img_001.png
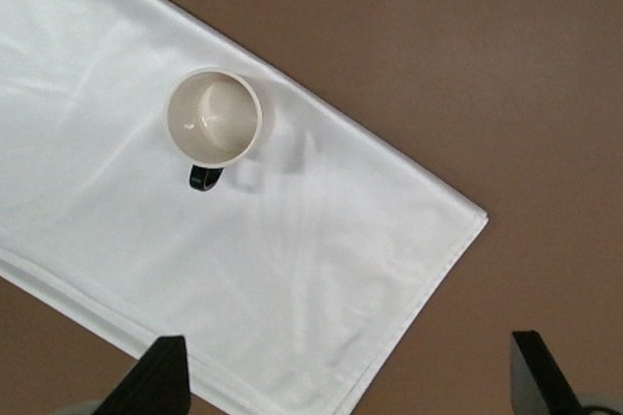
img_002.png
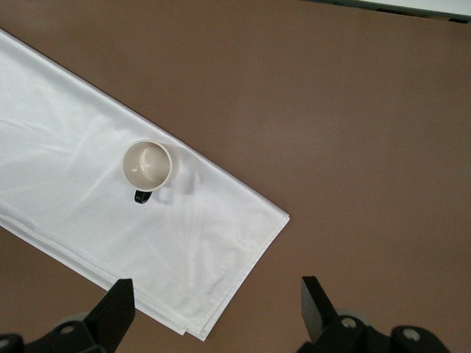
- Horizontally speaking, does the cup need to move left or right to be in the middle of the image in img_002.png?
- Right.
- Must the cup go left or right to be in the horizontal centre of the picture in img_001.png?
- Right.
